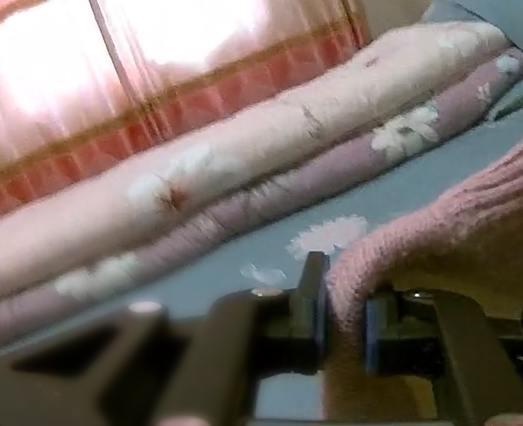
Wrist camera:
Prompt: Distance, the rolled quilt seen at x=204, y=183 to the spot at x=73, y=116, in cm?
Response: 155 centimetres

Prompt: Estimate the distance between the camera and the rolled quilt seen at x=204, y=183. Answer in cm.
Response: 113 centimetres

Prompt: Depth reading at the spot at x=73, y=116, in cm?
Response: 244 centimetres

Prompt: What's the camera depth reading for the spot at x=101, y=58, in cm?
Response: 239 centimetres

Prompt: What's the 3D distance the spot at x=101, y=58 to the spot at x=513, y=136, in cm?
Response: 191 centimetres

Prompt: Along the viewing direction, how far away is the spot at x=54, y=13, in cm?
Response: 230 centimetres

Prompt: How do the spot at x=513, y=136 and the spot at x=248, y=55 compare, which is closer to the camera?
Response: the spot at x=513, y=136

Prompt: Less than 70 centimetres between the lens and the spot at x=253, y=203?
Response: no

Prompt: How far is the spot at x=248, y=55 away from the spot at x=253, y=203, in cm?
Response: 154 centimetres

